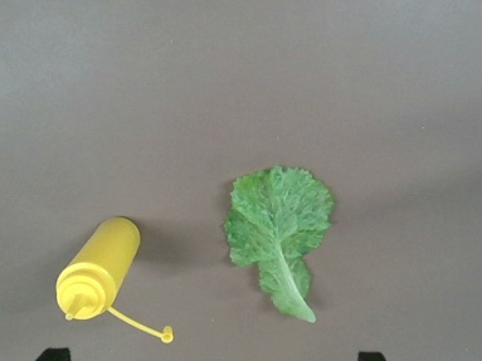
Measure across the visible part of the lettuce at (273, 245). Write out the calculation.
Physical size ≈ 14.0 cm
Opposite edges: (266, 293), (286, 168)
Size in the image = √((286 − 266)² + (293 − 168)²) = 127 px
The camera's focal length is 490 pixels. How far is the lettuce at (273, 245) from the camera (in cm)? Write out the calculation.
Depth = focal length × physical size / size in the image = 490 × 14.0 / 127 = 54.0 cm
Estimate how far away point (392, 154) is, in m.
0.525
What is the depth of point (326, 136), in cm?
51.6
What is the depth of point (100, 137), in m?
0.500
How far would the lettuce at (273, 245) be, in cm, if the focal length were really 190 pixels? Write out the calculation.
Depth = focal length × physical size / size in the image = 190 × 14.0 / 127 = 20.9 cm
